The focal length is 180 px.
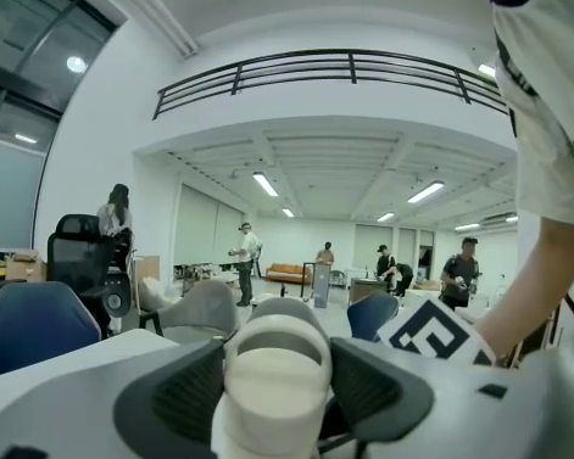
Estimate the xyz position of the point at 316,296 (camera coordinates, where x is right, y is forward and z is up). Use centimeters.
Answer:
(68.5, 401.2, -153.8)

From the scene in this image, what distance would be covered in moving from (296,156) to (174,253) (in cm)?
301.6

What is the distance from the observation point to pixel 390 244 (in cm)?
537.3

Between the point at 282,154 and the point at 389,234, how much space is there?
4328mm

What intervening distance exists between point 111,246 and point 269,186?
3010mm

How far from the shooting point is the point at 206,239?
4.415m

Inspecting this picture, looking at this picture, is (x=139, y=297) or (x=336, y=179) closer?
(x=139, y=297)

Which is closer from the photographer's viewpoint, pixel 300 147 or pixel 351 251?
pixel 300 147

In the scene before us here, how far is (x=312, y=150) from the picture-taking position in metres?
2.818

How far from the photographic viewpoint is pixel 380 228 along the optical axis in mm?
5477

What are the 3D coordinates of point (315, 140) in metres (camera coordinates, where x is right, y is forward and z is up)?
(0.406, 2.538, 1.288)

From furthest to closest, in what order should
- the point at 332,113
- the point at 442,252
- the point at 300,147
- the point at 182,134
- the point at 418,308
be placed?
the point at 442,252, the point at 300,147, the point at 182,134, the point at 332,113, the point at 418,308

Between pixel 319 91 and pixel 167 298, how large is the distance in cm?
321.4

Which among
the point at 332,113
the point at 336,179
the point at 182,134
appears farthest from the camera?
the point at 336,179

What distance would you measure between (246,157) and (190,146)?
0.975 m

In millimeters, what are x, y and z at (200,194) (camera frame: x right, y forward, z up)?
(-2047, 4105, 875)

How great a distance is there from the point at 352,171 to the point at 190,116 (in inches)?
110.86

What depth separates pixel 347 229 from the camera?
5559 mm

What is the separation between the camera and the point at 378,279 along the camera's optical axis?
4.120 metres

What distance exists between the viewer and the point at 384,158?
275.9cm

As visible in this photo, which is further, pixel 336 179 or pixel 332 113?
pixel 336 179

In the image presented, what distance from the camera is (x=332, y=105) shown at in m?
1.688

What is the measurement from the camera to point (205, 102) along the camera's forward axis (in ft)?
6.676
